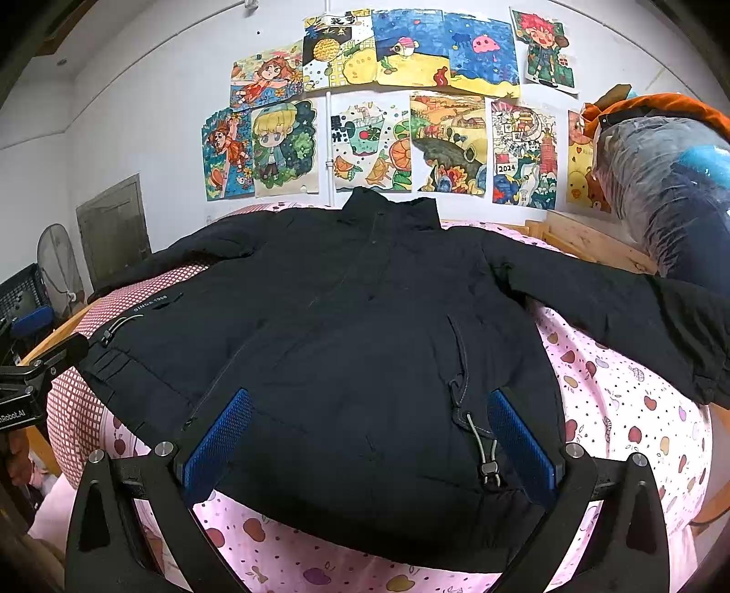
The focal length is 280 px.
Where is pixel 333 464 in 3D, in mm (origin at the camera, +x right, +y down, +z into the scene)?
(-20, 94, 150)

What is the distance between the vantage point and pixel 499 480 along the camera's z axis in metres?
0.14

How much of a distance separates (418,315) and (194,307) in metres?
0.25

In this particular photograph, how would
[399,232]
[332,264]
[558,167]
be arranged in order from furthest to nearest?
[558,167], [399,232], [332,264]

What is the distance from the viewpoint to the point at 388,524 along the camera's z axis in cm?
12.6

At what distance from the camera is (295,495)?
13.6cm

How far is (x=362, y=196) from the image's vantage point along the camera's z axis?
65.2cm

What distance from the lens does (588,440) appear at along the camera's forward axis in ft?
0.52

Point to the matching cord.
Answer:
(482, 449)

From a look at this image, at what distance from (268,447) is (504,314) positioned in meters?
0.32

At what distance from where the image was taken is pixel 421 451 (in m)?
0.16

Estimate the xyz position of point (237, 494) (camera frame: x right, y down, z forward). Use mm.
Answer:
(-82, 117, 134)

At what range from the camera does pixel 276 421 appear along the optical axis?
163mm

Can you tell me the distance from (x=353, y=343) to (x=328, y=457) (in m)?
0.10

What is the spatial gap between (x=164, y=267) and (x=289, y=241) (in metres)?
0.27

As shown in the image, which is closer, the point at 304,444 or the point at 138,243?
the point at 304,444

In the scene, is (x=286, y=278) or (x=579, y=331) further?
(x=286, y=278)

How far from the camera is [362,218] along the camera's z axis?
641mm
